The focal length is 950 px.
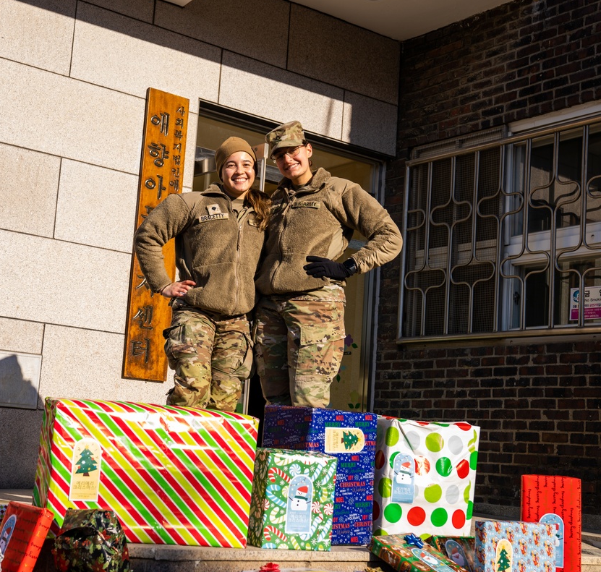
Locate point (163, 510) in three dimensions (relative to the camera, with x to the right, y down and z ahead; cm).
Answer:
(-55, 89, 375)

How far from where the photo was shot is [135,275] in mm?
7012

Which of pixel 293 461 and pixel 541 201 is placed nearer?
pixel 293 461

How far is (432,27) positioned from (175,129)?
2.67 meters

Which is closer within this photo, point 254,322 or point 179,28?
point 254,322

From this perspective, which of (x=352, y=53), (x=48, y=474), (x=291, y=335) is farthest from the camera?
(x=352, y=53)

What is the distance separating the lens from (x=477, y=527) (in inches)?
160

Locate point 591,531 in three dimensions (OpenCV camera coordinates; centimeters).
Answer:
(192, 162, 629)

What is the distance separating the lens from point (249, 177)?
477cm

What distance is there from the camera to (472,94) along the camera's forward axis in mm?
8064

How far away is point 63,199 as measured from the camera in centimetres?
677

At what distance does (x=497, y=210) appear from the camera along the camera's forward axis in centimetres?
770

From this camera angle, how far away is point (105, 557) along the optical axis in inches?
129

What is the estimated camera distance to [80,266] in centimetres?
680

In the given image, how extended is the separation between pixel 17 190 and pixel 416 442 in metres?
3.62

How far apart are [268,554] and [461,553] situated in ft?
3.02

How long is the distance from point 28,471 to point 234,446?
3.03m

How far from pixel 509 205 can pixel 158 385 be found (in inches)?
123

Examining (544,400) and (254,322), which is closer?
(254,322)

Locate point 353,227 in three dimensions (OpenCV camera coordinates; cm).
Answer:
(27, -30, 485)

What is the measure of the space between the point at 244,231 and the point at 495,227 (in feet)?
11.6

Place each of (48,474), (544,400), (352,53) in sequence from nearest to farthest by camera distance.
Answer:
(48,474) → (544,400) → (352,53)

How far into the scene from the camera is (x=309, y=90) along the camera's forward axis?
322 inches
